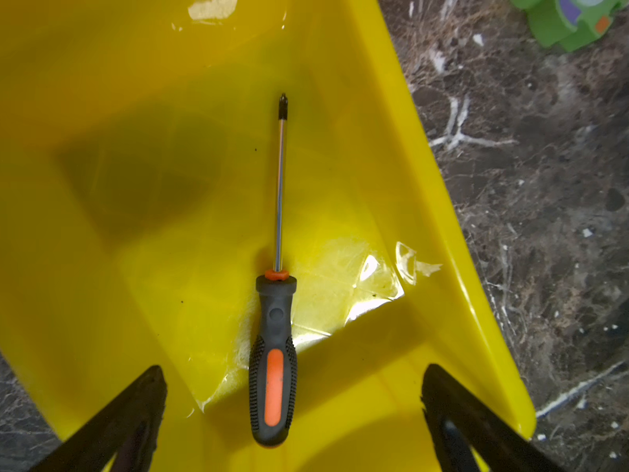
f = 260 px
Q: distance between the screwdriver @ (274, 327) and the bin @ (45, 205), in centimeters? 13.1 cm
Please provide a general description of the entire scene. A screwdriver with a dark grey and orange handle lies inside a yellow plastic container, which rests on a dark, marble-patterned surface with pale veins. Two dark gripper fingers are visible at the lower edge of the view, one on each side. Part of a green object with purple and orange details appears in the upper right corner.
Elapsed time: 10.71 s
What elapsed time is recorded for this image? The recorded elapsed time is 10.71 s.
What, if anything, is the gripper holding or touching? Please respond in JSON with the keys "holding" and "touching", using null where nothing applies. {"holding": null, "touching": null}
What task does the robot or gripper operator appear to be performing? The gripper appears to be positioned to pick up a tool from a container or to have just placed it there.
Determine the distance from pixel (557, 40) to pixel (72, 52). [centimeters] 27.5 cm
